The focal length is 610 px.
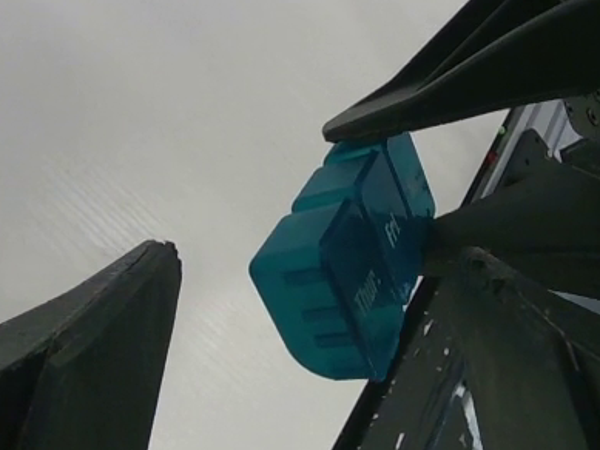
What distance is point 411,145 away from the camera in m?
0.195

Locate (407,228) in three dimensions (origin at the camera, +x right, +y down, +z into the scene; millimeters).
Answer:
(32, 1, 180)

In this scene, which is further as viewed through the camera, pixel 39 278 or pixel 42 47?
pixel 42 47

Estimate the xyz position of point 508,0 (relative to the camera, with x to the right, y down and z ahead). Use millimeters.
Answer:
(59, -64, 165)

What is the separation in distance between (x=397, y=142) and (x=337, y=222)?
2.13 inches

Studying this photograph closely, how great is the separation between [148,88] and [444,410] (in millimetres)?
341

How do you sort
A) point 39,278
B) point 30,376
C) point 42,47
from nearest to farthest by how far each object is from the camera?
point 30,376 < point 39,278 < point 42,47

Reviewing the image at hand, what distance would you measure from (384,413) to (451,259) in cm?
31.4

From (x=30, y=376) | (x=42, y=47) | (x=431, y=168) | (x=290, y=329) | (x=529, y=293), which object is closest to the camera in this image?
(x=30, y=376)

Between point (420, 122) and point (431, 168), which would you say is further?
point (431, 168)

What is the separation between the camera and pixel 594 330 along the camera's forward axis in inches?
3.48

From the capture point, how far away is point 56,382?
3.34 inches

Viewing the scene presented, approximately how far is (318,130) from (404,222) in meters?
0.319

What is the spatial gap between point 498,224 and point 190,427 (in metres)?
0.262

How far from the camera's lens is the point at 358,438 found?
0.450 metres

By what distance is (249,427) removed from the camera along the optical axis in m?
0.401

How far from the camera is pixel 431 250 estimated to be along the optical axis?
0.189 m

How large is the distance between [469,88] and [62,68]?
11.91 inches

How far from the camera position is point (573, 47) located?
0.125 meters

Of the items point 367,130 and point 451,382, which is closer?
point 367,130

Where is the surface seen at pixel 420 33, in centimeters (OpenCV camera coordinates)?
(12.2, -19.4, 59.4)

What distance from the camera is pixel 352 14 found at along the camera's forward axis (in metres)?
0.541

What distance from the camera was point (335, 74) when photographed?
0.511m
